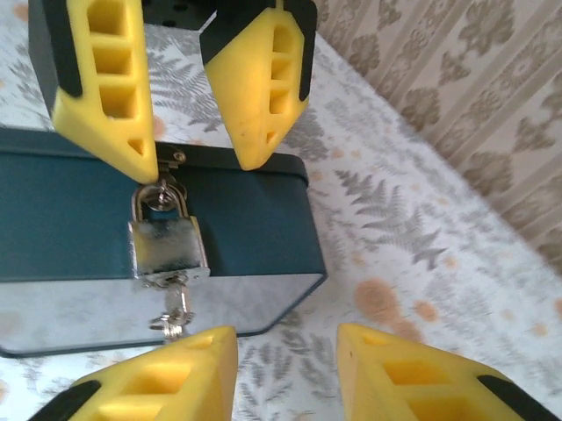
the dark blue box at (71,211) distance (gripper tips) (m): 0.111
